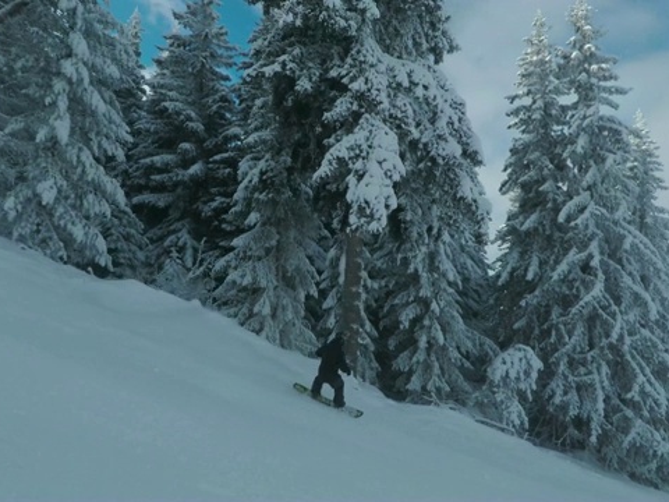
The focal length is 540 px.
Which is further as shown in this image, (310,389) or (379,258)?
(379,258)

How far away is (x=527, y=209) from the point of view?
22.2m

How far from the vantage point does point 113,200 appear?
17.7 meters

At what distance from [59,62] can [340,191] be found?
10059mm

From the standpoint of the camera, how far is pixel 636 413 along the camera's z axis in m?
18.8

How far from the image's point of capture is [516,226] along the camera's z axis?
2197 cm

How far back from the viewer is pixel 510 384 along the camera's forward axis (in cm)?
1553

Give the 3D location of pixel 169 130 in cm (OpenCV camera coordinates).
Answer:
(-715, -522, 2313)

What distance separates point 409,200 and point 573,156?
9.30 m

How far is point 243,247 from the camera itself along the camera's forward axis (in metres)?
18.1

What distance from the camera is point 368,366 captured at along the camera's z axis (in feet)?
68.2

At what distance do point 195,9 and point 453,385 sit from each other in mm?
19681

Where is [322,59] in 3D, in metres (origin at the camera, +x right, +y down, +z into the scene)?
(-0.32, -5.07, 14.27)

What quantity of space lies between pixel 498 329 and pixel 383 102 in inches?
536

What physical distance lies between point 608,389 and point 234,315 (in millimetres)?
12947

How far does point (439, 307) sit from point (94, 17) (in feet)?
50.2

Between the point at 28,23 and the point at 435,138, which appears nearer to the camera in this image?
the point at 435,138

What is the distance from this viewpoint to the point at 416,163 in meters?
14.3

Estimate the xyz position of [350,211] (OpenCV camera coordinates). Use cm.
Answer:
(37, -94, 1274)

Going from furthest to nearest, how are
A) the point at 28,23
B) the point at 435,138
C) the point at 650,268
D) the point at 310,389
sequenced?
the point at 650,268 > the point at 28,23 > the point at 435,138 > the point at 310,389

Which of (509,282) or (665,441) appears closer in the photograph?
(665,441)

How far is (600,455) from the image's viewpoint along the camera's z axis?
1893cm

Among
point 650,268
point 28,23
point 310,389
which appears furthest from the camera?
point 650,268
